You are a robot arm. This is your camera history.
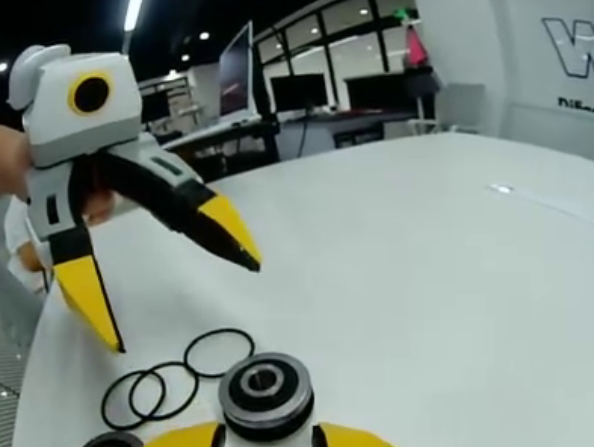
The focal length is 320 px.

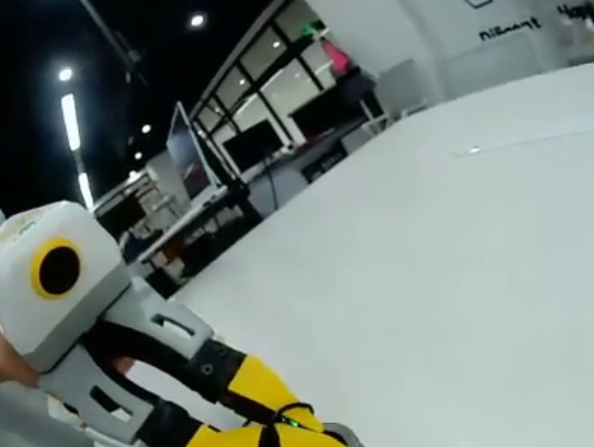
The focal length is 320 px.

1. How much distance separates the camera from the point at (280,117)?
Estimated at 3786 mm.
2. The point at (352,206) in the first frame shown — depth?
370 mm or so.
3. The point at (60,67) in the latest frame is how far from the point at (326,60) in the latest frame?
Around 2455 mm.
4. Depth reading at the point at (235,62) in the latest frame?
The point at (235,62) in the latest frame sits about 3692 mm away.
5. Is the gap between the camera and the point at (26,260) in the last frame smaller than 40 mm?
Nope
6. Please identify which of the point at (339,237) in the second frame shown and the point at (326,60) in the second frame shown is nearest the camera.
The point at (339,237) in the second frame shown is closest.
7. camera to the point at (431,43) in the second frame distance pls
Roughly 1674 mm.
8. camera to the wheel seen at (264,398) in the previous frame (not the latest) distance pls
118 mm from the camera.
